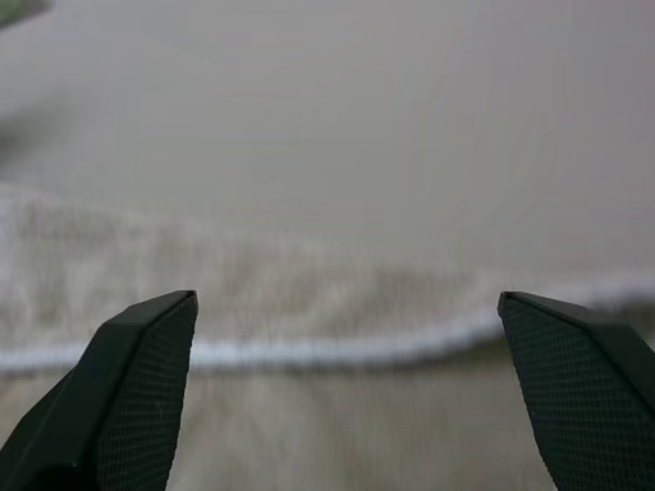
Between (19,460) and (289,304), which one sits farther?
(289,304)

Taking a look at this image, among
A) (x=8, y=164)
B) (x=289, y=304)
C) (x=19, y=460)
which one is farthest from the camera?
(x=8, y=164)

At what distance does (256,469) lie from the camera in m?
0.151

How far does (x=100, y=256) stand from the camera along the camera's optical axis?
22.6 centimetres

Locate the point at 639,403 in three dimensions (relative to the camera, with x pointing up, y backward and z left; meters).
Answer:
(-0.020, -0.066, -0.039)

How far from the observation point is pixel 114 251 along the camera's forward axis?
0.226 m

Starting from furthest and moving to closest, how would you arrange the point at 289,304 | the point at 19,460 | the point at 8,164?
the point at 8,164 > the point at 289,304 > the point at 19,460

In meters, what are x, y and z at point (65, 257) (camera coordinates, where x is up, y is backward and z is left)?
(-0.006, -0.227, 0.121)

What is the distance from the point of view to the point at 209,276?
206 mm

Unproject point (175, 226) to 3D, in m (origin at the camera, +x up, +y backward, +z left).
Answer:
(0.009, -0.230, 0.070)

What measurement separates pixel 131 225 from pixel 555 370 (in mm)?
202

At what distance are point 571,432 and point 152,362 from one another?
6.5 centimetres

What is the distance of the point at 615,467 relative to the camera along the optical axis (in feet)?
0.229

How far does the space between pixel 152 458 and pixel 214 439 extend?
0.092 meters

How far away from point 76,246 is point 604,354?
224 mm

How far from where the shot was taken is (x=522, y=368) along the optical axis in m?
0.099

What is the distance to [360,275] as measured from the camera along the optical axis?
19.3 cm

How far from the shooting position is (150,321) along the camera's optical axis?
2.99 inches

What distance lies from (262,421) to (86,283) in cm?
10.9

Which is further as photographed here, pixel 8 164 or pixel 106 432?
pixel 8 164

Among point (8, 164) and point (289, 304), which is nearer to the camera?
point (289, 304)

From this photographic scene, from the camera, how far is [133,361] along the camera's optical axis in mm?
67

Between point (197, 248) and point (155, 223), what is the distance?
1.25 inches
